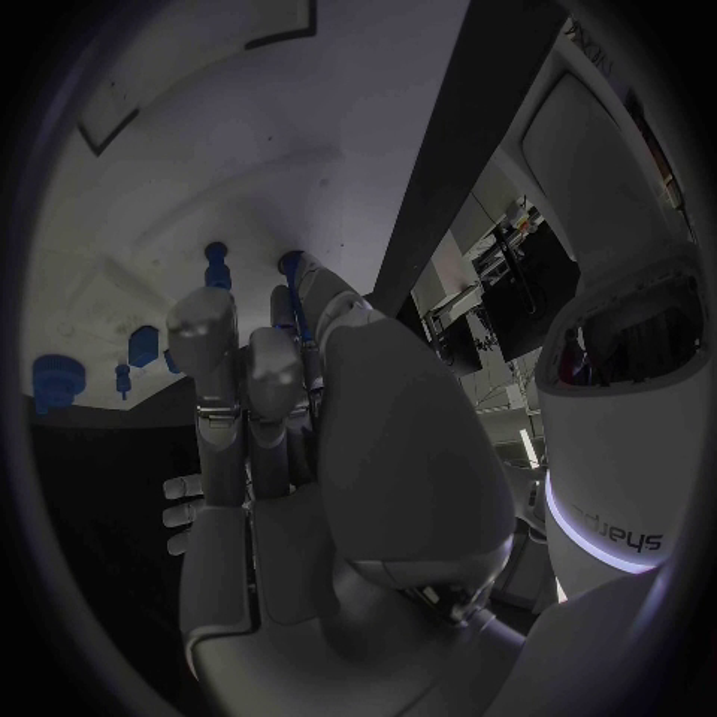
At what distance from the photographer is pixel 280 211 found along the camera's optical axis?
0.09 m

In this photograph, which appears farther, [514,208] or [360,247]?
[514,208]

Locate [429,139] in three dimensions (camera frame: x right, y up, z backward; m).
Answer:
(0.044, 0.101, -0.086)

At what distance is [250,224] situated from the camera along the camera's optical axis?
0.283 feet

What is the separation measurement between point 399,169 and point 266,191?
78 mm

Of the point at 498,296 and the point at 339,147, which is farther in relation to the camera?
the point at 498,296

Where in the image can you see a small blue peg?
(292, 269)

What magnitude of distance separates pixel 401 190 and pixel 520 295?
1.00 metres

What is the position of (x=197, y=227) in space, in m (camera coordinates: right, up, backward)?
(-0.073, 0.049, -0.070)

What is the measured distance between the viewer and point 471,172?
117 millimetres

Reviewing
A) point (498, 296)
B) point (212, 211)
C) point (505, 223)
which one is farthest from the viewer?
point (498, 296)

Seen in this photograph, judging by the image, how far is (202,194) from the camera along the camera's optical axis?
0.06 metres

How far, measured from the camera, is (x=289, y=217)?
0.10 m

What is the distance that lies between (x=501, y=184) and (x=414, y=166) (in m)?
0.90

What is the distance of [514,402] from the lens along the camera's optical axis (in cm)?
246.4

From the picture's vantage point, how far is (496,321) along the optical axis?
0.93 metres

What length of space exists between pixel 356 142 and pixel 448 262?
1417 millimetres

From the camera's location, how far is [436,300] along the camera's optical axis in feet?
4.16
